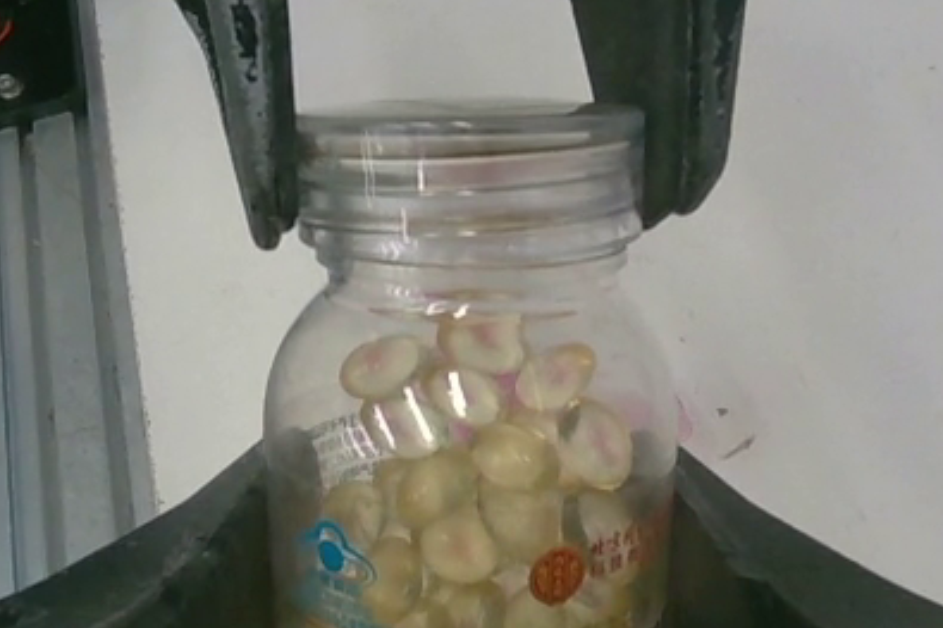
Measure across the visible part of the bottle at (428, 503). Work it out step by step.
True size ≈ 4.5 cm
Endpoints: (270, 503), (669, 503)
Apparent size = 669 − 270 = 399 px
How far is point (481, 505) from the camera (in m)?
0.09
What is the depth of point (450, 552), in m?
0.09
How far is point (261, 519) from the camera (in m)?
0.11
